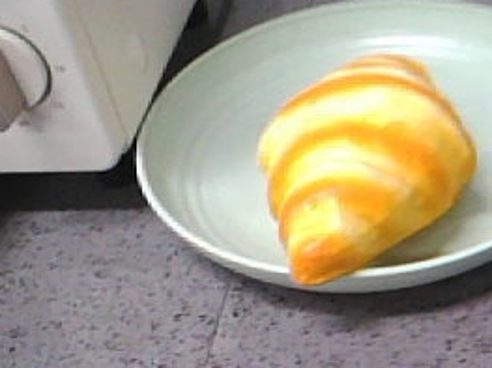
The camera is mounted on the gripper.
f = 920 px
Operator: Looking at the gripper camera image, is the bread narrower than 0.13 meters?
A. Yes
B. No
Robot: A
Operator: Picture the camera frozen in place: which way must the bread move to reach the horizontal centre of the image?
A. left
B. right
Robot: A
